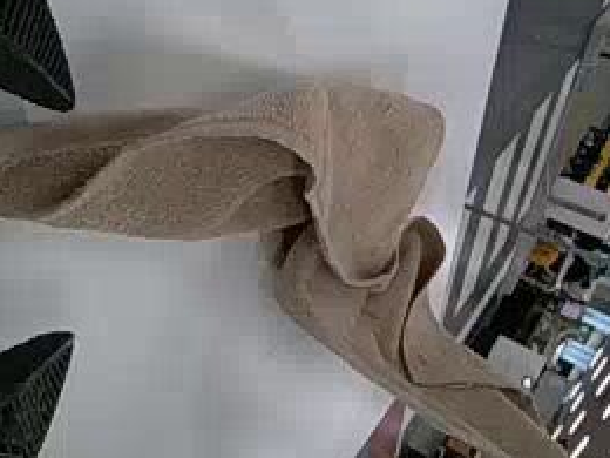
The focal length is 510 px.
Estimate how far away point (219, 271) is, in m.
0.327
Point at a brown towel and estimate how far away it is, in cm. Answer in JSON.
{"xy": [181, 184], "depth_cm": 23.3}
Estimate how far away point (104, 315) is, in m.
0.260
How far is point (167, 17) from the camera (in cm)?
21.9
